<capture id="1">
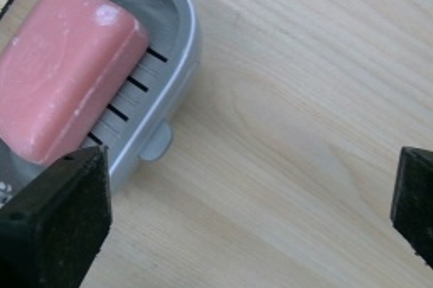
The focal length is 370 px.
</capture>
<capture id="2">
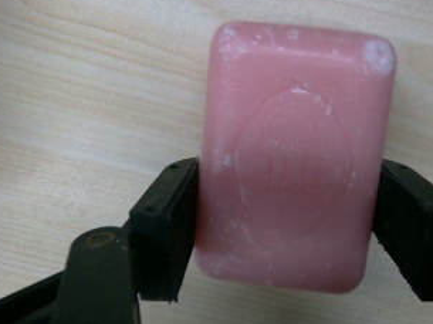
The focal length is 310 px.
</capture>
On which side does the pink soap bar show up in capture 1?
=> Left.
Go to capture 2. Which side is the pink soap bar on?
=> Right.
